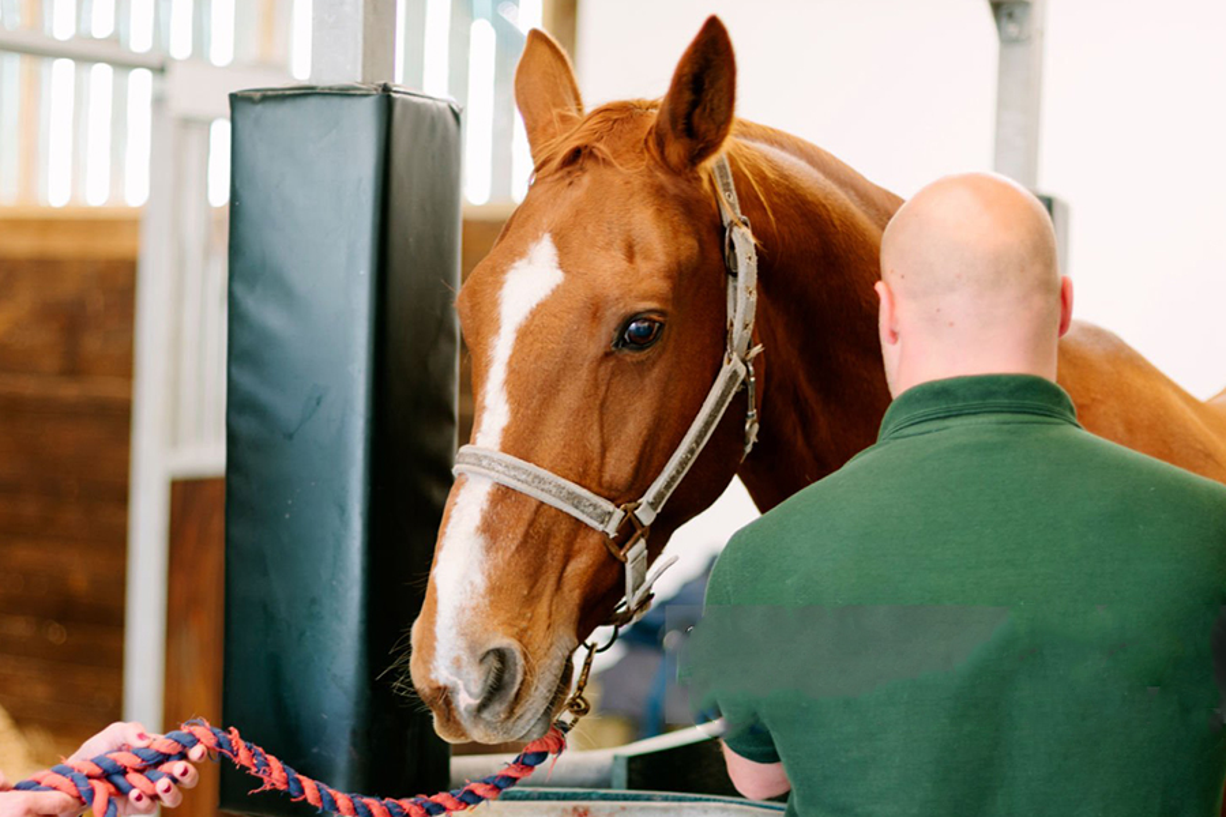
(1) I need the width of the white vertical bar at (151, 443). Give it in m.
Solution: 0.04
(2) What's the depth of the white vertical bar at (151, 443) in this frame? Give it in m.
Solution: 2.66
